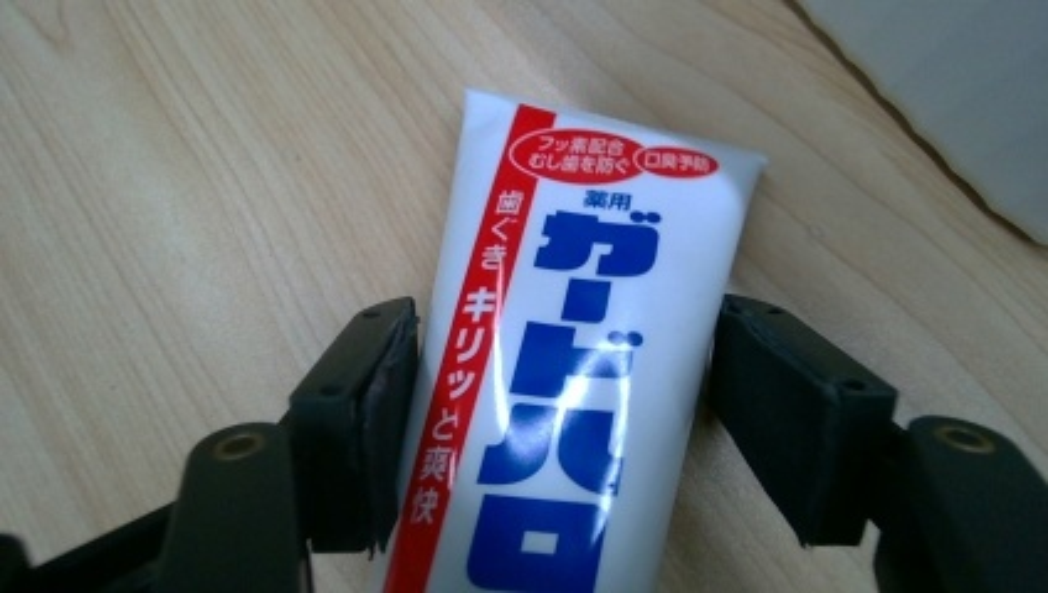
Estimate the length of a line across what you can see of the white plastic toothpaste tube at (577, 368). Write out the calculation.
Actual size ≈ 4.2 cm
Endpoints: (427, 340), (699, 391)
Size in pixels = √((699 - 427)² + (391 - 340)²) = 277 px
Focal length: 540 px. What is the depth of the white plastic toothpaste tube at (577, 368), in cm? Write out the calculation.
Distance from the camera = focal length · actual size / size in pixels = 540 · 4.2 / 277 = 8.2 cm
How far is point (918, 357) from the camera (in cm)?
10.9
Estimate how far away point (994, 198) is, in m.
0.110
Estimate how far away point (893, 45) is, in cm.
10.8
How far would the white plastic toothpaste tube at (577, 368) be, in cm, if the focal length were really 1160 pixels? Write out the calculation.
Distance from the camera = focal length · actual size / size in pixels = 1160 · 4.2 / 277 = 17.6 cm
